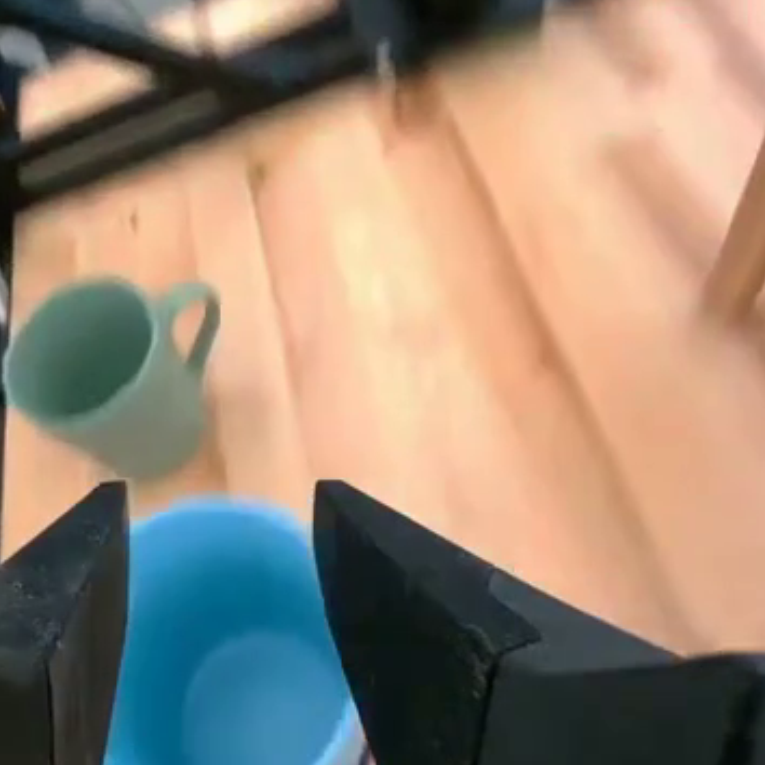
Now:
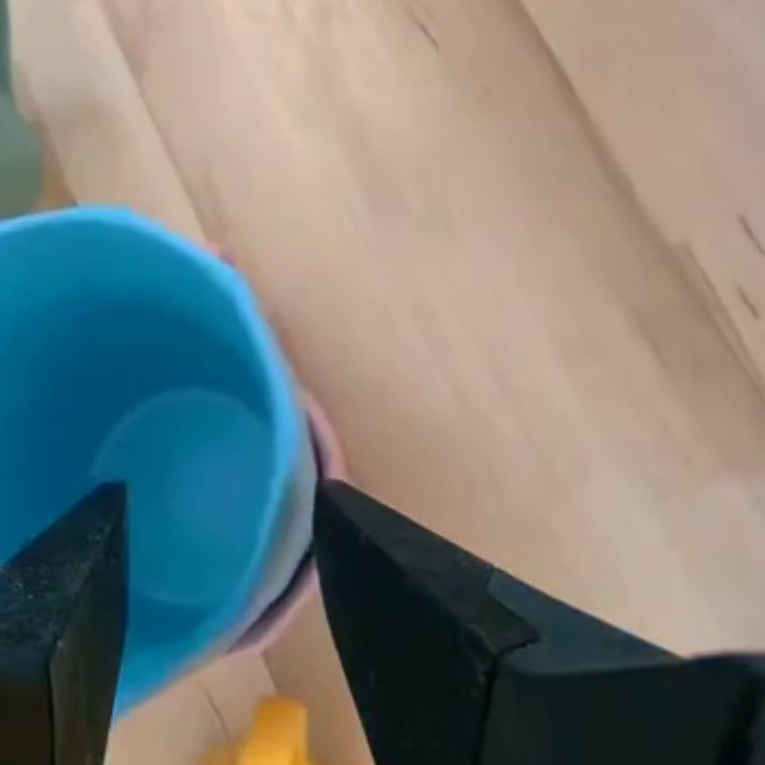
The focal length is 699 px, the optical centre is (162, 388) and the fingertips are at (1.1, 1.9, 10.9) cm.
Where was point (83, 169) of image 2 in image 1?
[235, 440]
